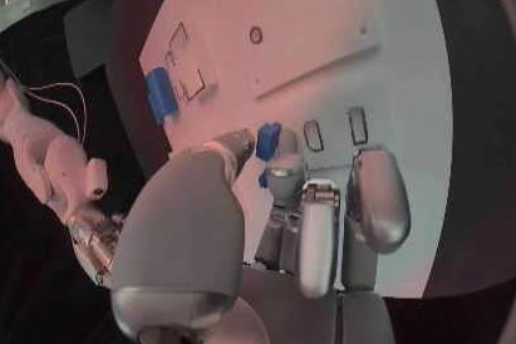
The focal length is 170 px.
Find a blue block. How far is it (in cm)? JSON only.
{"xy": [161, 94], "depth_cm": 22.4}
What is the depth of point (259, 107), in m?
0.162
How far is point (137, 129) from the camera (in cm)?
41.7
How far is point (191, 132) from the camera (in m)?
0.248
